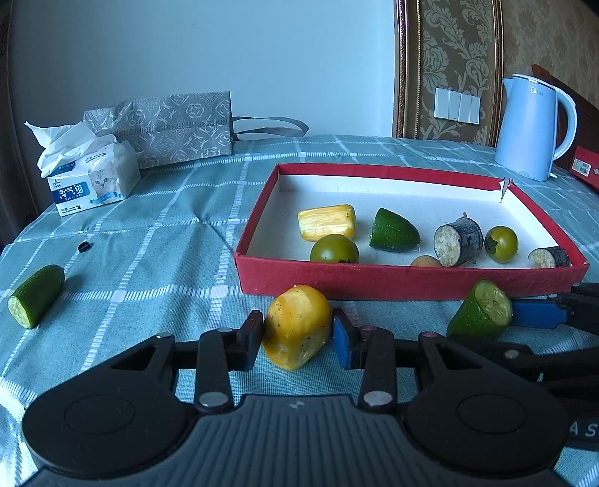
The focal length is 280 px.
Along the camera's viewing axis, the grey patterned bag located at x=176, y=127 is 43 cm out.
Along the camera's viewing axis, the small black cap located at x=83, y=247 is 24 cm out.
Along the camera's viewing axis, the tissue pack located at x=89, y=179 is 31 cm out.
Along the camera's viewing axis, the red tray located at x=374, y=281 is 17 cm out.
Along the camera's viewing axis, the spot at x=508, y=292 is 17 cm out.
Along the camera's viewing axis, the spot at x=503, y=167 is 48 cm out.
